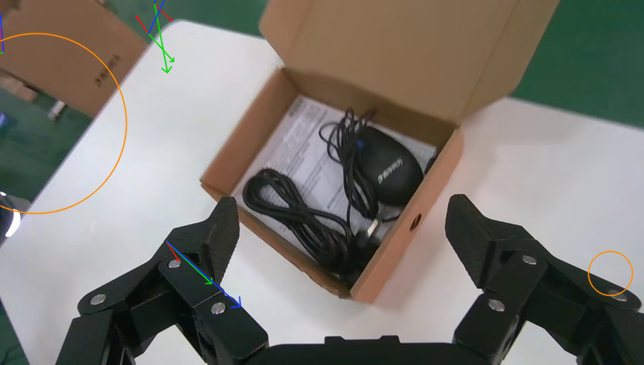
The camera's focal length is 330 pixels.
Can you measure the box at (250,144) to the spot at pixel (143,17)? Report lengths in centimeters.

242.2 centimeters

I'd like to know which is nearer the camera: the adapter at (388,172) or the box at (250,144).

the adapter

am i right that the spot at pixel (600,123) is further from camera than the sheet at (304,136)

no

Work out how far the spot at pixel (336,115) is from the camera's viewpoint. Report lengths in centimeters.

41.0 centimeters

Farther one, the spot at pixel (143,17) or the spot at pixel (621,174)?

the spot at pixel (143,17)

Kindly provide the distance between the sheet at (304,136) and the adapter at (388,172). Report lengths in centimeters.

14.2 centimeters

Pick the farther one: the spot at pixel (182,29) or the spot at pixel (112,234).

the spot at pixel (182,29)

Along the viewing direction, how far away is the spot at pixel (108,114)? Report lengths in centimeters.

62.7 centimeters

